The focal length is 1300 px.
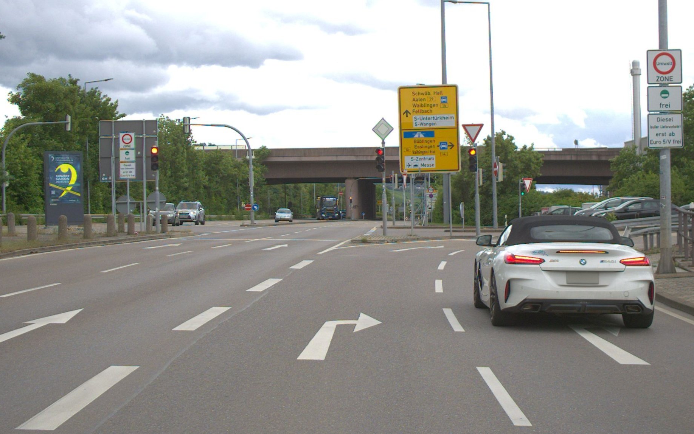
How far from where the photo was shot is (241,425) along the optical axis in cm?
861

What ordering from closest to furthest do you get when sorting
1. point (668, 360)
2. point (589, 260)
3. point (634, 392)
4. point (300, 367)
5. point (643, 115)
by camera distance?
point (634, 392) < point (300, 367) < point (668, 360) < point (589, 260) < point (643, 115)

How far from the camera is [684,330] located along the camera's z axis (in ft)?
50.5

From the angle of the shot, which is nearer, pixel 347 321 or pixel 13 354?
pixel 13 354

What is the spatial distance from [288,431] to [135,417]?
3.85 feet

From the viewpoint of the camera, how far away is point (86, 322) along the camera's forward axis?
50.1ft

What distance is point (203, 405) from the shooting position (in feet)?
30.7

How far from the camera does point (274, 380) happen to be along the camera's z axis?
35.0 ft

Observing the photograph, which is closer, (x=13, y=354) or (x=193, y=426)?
(x=193, y=426)

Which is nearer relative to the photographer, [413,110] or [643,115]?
[643,115]

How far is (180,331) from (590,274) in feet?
14.8

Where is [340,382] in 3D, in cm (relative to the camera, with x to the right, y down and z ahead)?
(-5, 135, 1066)

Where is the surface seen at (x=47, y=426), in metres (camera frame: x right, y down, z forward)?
(-1.95, 1.35, 8.43)

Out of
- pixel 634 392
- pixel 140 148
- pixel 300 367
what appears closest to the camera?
pixel 634 392

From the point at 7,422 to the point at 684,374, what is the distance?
19.7 ft

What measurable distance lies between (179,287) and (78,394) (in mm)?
11320

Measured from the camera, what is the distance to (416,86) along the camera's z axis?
48.5m

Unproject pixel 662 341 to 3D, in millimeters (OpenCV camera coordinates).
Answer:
(3435, 1346, 14151)

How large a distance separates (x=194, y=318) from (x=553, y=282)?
4447mm

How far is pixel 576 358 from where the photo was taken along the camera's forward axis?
41.3ft

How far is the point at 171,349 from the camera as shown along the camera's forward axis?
1263 cm

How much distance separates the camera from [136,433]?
8.30m

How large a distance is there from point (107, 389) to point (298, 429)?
7.17ft
